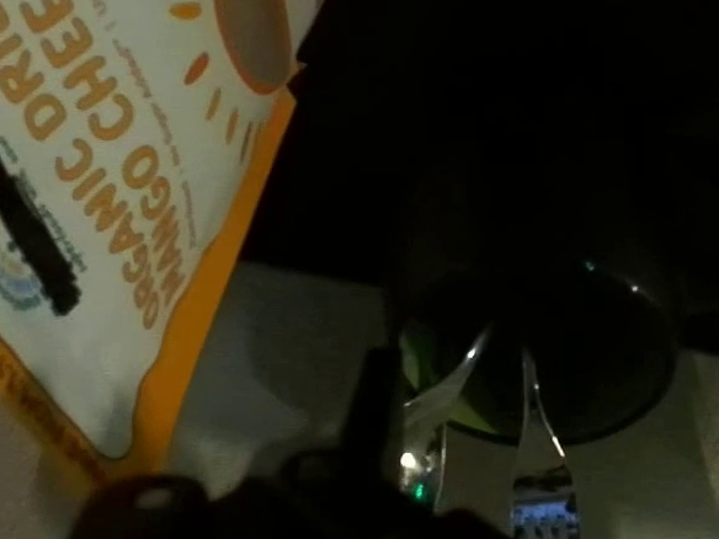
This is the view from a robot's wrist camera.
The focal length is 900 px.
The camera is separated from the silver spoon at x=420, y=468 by 27cm.
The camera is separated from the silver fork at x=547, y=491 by 29cm.
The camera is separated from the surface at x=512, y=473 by 30cm.
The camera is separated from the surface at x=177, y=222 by 23cm.
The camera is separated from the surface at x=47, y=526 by 33cm.
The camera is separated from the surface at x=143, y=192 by 21cm.
